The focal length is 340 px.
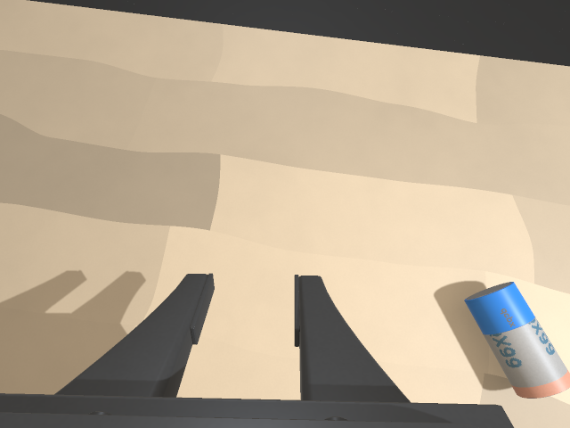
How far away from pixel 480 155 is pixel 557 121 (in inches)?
2.45

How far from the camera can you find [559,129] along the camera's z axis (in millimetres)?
228

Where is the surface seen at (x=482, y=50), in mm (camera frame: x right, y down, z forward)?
(625, -518, 1073)

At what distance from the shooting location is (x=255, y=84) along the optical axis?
24.0 cm

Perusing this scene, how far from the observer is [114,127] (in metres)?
0.229

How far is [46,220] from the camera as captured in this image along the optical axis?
0.683 ft

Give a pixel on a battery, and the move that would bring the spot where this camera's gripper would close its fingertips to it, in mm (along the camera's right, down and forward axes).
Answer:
(518,341), offset (121, 42, 66)

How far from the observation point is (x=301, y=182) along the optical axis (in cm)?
21.6

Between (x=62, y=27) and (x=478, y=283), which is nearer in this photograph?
(x=478, y=283)

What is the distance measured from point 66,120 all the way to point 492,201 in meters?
0.285

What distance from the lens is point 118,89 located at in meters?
0.239

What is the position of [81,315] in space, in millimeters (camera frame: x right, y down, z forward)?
(-114, 57, 190)

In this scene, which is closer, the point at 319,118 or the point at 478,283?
the point at 478,283

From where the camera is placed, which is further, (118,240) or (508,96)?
(508,96)

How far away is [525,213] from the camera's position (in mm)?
209

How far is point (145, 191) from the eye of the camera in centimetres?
21.4

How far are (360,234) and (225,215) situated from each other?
83 mm

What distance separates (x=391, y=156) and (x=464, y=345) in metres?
0.119
